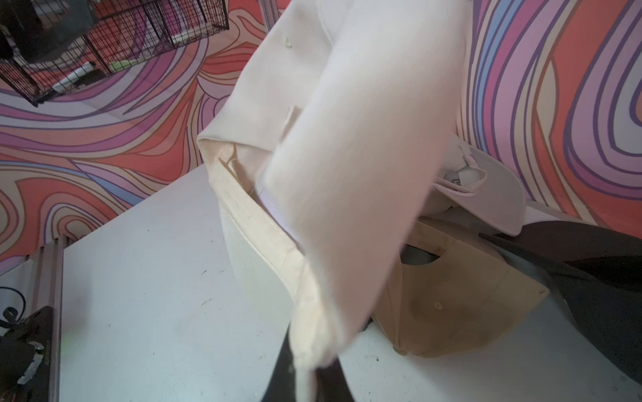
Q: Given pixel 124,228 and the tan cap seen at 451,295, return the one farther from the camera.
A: pixel 124,228
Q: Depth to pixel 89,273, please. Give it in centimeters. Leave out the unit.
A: 45.9
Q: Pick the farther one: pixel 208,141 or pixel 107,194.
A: pixel 107,194
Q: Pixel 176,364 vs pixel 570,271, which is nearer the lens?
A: pixel 570,271
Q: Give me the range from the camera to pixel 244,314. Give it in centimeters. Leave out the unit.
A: 34.6
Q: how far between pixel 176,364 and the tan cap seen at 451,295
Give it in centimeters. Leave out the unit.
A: 37.8
